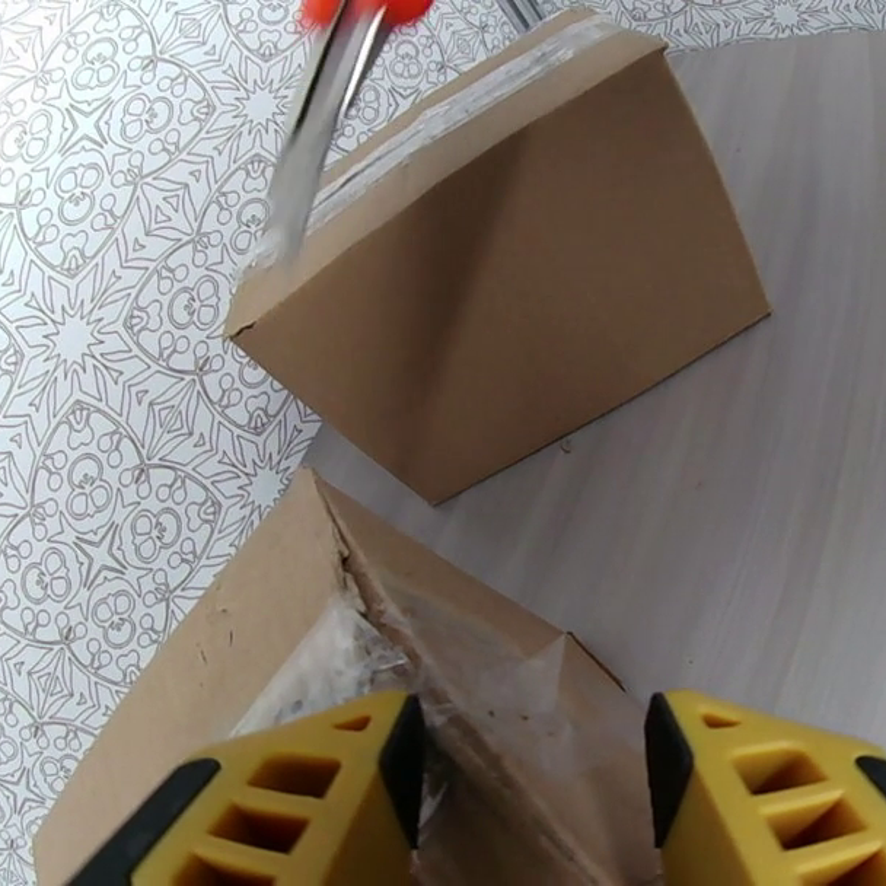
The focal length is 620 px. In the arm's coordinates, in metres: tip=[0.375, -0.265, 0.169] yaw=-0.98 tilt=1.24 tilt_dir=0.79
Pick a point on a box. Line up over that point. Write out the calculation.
Box: pixel (528, 251)
Spot straight below the gripper: (742, 781)
Error right in the image ≈ -0.024 m
Error up in the image ≈ 0.197 m
Image right, in the arm's axes = (cos(yaw), sin(yaw)) = (cos(-0.98), sin(-0.98)) = (0.557, -0.830)
Image up, in the arm's axes = (-sin(yaw), cos(yaw)) = (0.830, 0.557)
Move = error right * image right + error up * image up = -0.024 * (0.557, -0.830) + 0.197 * (0.830, 0.557) = (0.150, 0.130) m
New position = tip + move = (0.375, -0.265) + (0.150, 0.130) = (0.525, -0.135) m
Length of the move = sqrt(0.150^2 + 0.130^2) = 0.198 m
Lined up already (within 0.02 m)? 0.198 >= 0.02, so no
